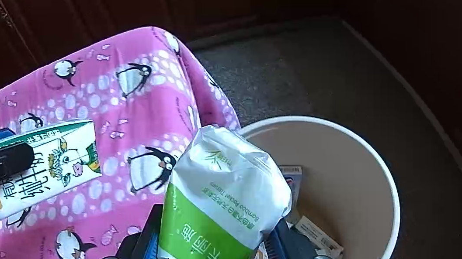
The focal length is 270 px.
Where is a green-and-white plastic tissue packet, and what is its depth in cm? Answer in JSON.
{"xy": [226, 206], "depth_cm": 9.5}
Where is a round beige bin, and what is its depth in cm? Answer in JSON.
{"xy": [374, 184], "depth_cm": 31.2}
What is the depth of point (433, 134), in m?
0.760
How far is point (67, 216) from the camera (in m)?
0.253
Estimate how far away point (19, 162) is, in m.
0.141
